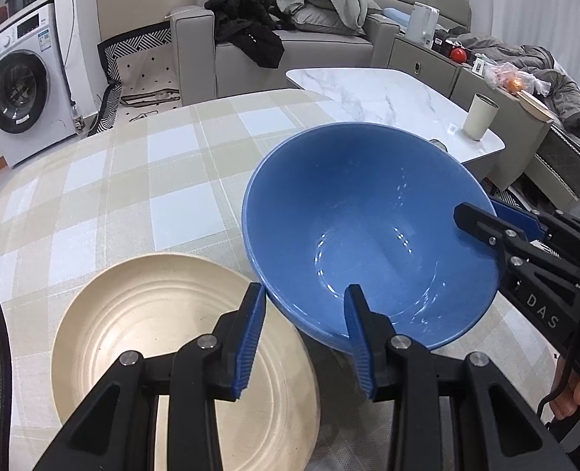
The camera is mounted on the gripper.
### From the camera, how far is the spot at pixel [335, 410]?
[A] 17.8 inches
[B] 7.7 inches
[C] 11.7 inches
B

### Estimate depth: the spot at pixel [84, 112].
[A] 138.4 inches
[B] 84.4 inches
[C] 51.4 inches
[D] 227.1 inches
C

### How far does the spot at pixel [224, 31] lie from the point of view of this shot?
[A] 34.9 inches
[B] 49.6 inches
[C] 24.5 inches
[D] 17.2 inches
B

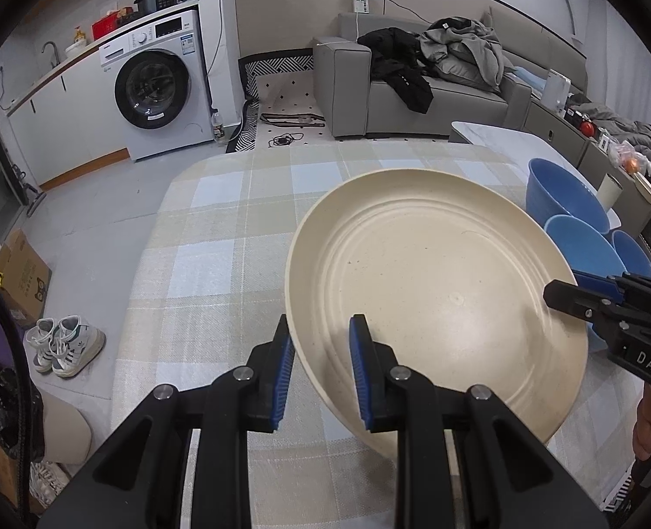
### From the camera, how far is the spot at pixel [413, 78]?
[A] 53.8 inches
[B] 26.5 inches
A

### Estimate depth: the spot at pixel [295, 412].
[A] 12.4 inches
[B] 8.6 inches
B

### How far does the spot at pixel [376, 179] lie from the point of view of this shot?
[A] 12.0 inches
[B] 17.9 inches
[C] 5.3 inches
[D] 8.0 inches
D

